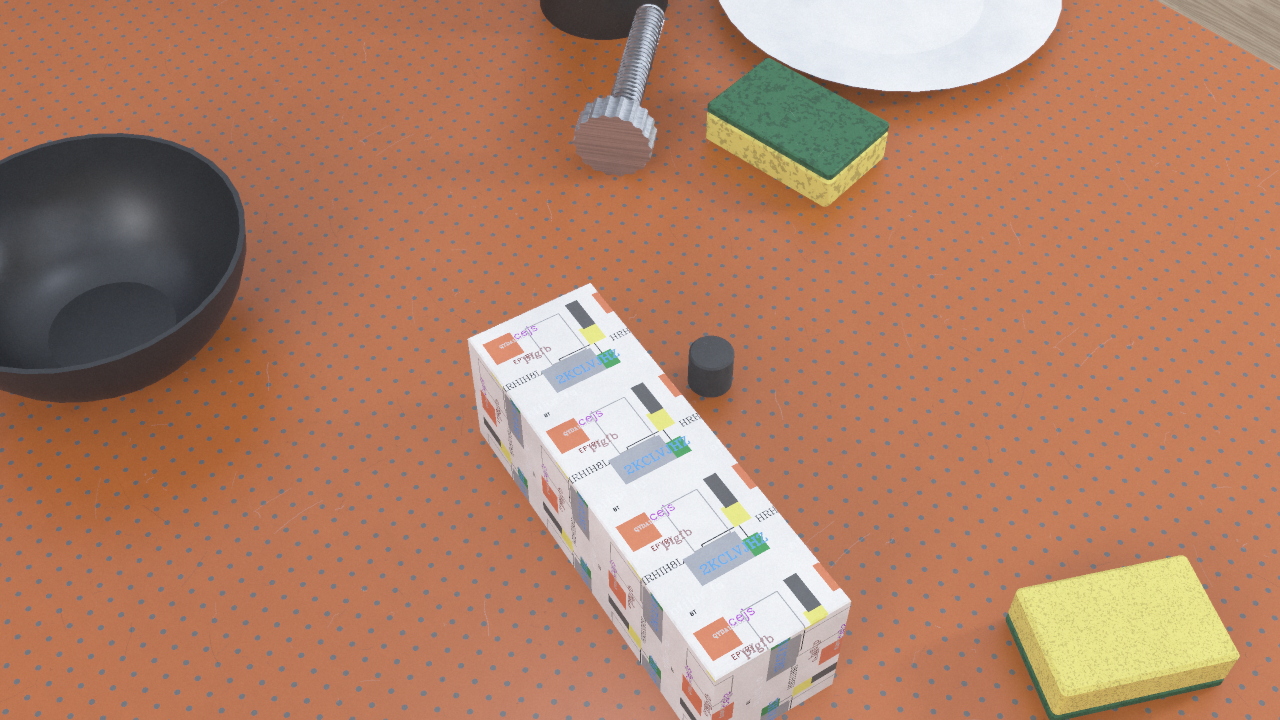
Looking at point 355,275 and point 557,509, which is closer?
point 557,509

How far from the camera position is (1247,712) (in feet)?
2.16

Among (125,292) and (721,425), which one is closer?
(721,425)

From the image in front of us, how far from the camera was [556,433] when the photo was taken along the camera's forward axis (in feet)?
2.17

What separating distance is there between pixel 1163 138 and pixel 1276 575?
31.5 cm

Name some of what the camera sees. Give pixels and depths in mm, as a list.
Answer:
- bowl (112, 263): 823 mm
- cylinder (710, 366): 754 mm

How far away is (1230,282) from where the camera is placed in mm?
826

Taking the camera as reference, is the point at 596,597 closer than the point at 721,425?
Yes

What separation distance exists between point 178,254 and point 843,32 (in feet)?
1.48

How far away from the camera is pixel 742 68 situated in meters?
0.94

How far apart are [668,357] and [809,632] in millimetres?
224

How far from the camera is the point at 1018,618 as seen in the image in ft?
2.20

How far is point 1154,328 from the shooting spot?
804mm

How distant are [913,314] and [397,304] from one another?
28.9 centimetres

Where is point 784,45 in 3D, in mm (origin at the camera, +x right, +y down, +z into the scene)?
(94, -204, 940)

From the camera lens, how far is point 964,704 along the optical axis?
660 mm

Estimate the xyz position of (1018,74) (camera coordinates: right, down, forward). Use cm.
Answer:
(24.6, -18.6, 94.2)

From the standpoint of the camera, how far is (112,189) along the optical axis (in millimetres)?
816
